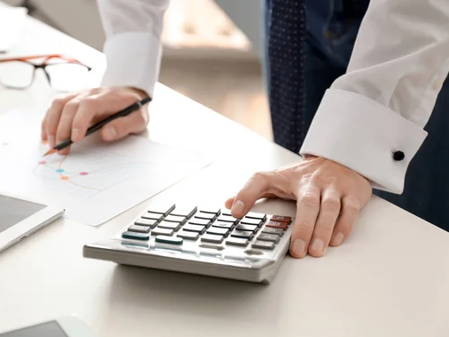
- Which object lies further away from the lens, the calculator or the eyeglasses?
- The farther one is the eyeglasses.
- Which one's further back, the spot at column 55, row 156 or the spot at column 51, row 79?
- The spot at column 51, row 79 is further away.
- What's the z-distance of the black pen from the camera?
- About 131 cm.
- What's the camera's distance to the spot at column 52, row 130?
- Estimated at 128 cm.
